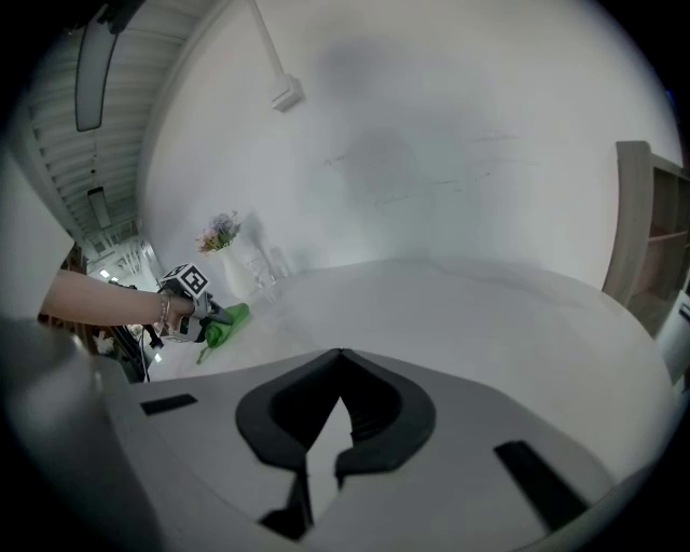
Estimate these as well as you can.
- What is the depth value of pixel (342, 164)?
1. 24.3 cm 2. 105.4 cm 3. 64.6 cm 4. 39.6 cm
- 4. 39.6 cm
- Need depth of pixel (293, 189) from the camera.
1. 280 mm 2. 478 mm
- 2. 478 mm
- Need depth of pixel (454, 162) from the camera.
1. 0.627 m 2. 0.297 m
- 2. 0.297 m
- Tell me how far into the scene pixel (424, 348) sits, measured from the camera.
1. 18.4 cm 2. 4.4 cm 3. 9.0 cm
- 1. 18.4 cm
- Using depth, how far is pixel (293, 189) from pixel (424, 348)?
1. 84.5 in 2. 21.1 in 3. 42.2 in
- 2. 21.1 in
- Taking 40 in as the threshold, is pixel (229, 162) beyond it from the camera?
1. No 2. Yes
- 1. No
